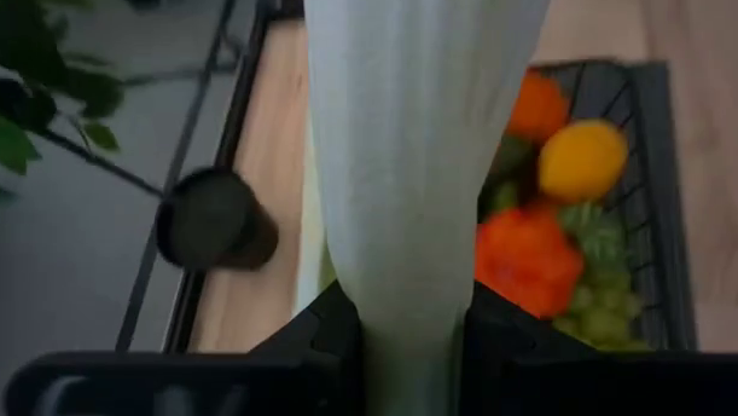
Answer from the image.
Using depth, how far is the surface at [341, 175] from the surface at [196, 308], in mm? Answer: 483 millimetres
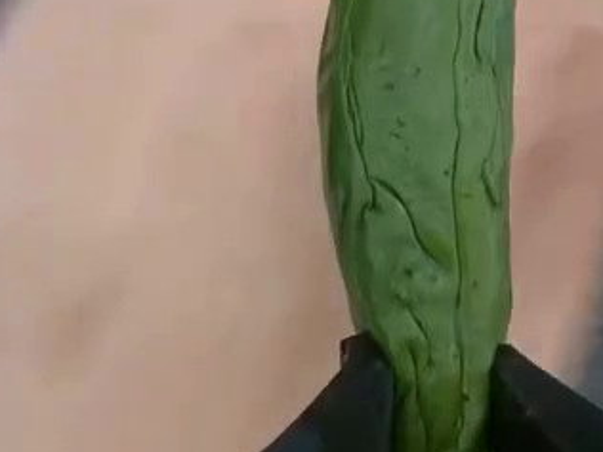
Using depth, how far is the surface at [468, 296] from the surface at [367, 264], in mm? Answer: 15 millimetres
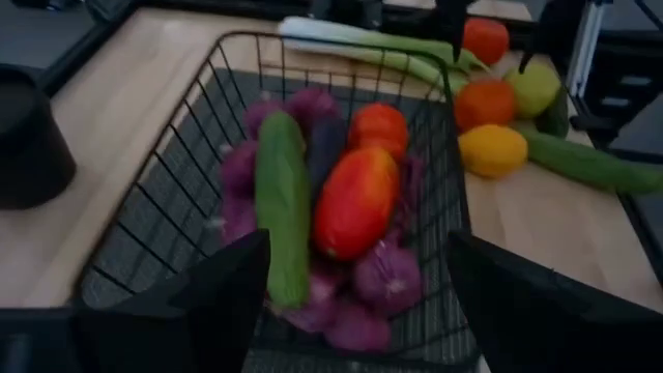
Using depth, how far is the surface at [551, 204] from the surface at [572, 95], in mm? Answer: 231 millimetres
